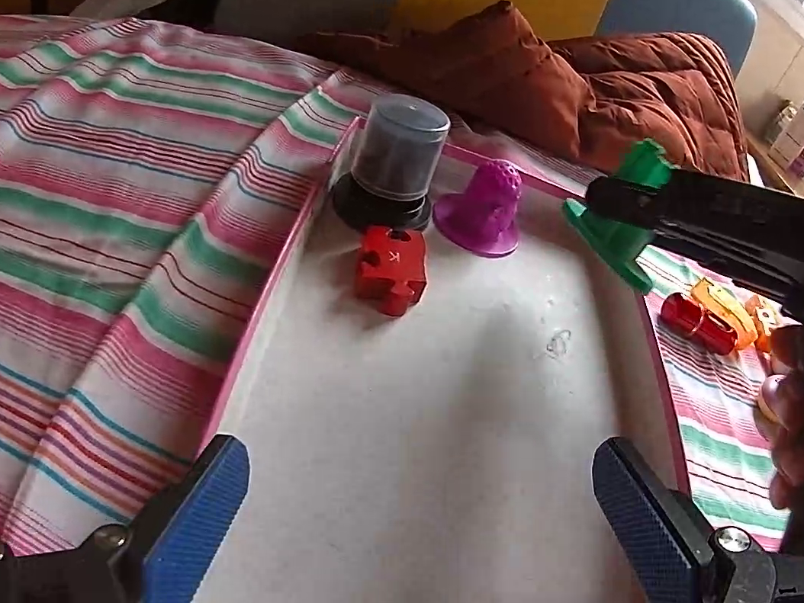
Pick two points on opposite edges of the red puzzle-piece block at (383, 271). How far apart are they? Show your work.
Actual size ≈ 3.4 cm
Edge pixels: (355, 268), (426, 276)
Size in the image = √((426 - 355)² + (276 - 268)²) = 71 px
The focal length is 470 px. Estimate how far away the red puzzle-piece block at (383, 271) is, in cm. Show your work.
Distance = focal length · actual size / size in the image = 470 · 3.4 / 71 = 22.5 cm
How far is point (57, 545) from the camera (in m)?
0.11
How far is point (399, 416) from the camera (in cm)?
18.9
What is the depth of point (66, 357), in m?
0.16
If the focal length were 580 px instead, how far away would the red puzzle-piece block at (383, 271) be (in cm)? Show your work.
Distance = focal length · actual size / size in the image = 580 · 3.4 / 71 = 27.8 cm
